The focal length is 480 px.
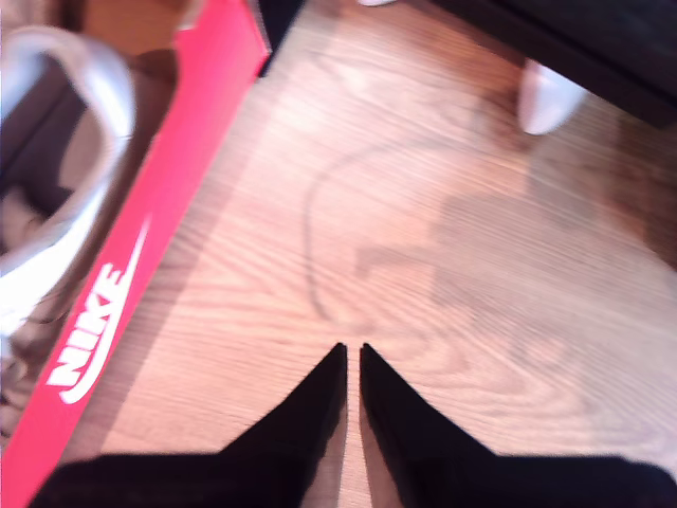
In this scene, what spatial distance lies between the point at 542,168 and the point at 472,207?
52mm

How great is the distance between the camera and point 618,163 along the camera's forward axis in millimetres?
312

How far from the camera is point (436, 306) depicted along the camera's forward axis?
0.306 m

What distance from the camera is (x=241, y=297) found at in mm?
300

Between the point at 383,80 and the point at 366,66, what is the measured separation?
1.4 cm

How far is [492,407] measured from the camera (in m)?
0.308

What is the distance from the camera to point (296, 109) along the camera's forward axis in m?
0.301

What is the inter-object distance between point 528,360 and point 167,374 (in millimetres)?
227

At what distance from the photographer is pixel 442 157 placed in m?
0.306

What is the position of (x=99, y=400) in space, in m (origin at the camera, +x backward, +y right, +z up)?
(-0.296, -0.149, -0.090)

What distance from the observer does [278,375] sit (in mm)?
301

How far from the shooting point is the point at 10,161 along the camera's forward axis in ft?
0.947

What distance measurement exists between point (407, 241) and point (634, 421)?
0.188m

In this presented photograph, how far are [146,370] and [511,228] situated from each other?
0.245 m

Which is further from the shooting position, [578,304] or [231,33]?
[578,304]

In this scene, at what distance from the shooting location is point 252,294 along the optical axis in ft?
0.984

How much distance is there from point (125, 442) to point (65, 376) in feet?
0.285

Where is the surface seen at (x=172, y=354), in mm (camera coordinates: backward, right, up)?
(-298, -106, -62)

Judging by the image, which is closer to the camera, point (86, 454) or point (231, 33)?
point (231, 33)

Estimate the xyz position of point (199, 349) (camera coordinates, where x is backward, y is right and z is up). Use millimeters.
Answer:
(-299, -90, -59)
